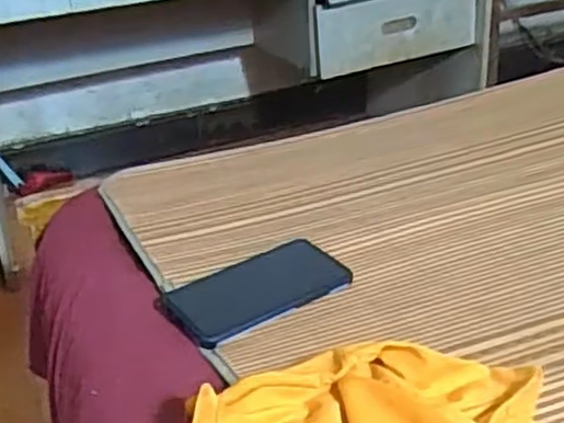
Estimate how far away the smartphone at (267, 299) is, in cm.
68.0
